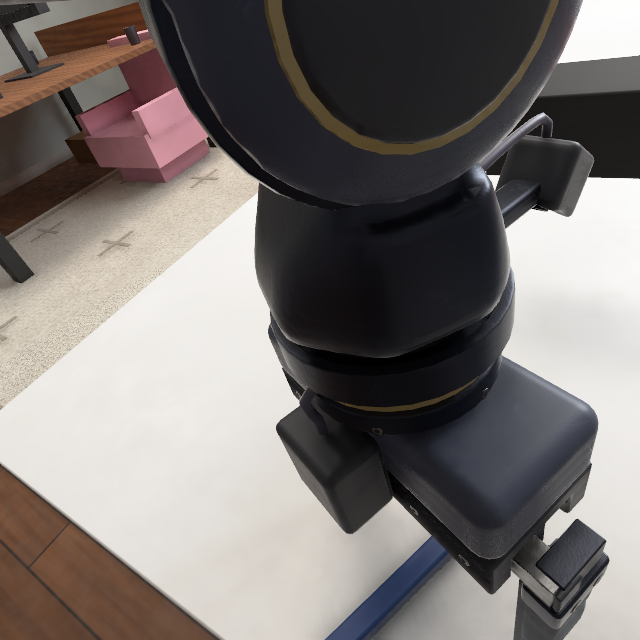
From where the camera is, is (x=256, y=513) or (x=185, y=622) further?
(x=185, y=622)

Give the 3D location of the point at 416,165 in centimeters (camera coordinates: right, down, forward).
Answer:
(1.6, -2.5, 7.3)

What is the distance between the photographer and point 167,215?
2.556 metres

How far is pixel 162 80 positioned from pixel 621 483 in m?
3.359

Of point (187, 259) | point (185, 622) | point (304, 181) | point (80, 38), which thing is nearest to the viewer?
point (304, 181)

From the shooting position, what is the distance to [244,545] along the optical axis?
281mm

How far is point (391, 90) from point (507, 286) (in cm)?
7.3

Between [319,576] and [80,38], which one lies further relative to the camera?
[80,38]

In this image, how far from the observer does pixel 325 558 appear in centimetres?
26.4

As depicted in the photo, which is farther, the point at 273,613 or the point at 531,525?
the point at 273,613

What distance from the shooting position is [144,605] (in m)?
1.007

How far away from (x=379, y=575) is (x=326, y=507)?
12.5 cm

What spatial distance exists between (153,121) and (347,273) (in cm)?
298.6

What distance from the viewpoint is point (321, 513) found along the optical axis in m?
0.284

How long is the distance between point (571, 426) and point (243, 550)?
8.89 inches

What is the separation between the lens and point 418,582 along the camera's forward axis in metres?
0.233

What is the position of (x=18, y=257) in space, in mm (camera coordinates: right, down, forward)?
(-1534, -318, 2323)

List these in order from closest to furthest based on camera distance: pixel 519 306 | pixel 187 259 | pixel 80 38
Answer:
pixel 519 306 < pixel 187 259 < pixel 80 38

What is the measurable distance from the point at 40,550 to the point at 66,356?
998 mm

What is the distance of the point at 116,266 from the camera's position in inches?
88.16

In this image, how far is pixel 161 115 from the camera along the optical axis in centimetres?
269.9

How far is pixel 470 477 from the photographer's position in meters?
0.114

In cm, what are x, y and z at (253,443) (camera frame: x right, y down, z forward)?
(-4.9, 9.1, 33.7)
